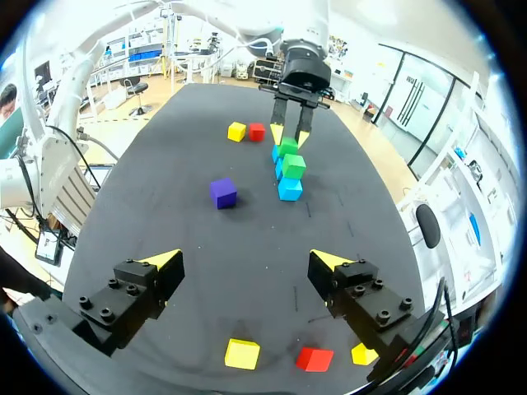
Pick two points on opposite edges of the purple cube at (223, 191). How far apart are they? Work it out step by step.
True size: about 4.2 cm
Edges: (220, 179), (227, 206)
Size in pixels = sqrt((227 - 220)^2 + (206 - 179)^2) = 28 px
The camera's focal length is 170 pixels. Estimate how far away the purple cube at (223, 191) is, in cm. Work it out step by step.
Depth = focal length * true size / size in pixels = 170 * 4.2 / 28 = 25.5 cm
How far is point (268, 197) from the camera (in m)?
0.293
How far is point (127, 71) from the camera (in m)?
2.691
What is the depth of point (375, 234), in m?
0.279
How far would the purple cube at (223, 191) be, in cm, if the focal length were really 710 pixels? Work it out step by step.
Depth = focal length * true size / size in pixels = 710 * 4.2 / 28 = 106.5 cm
